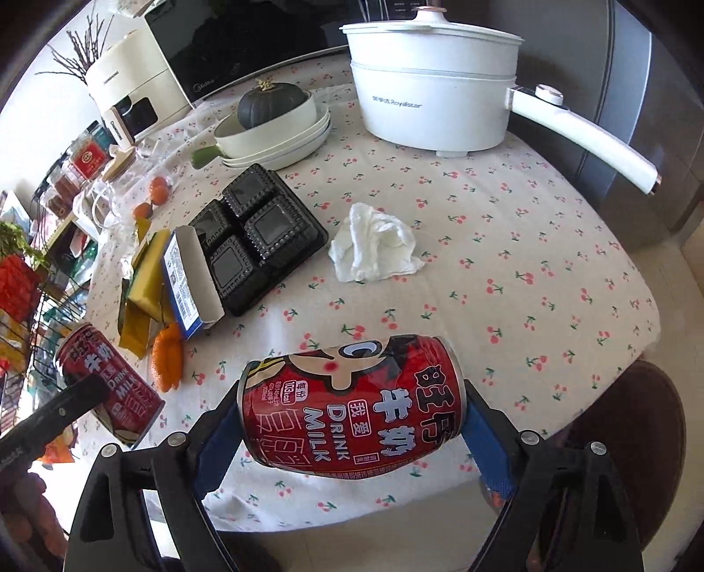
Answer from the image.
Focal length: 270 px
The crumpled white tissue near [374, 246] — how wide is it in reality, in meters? 0.069
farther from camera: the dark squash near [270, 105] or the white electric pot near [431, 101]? dark squash
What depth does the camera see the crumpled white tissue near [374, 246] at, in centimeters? 21.0
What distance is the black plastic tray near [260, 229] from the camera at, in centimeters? 20.7
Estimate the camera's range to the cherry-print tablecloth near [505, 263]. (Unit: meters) 0.206
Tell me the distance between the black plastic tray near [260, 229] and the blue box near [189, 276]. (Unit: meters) 0.071
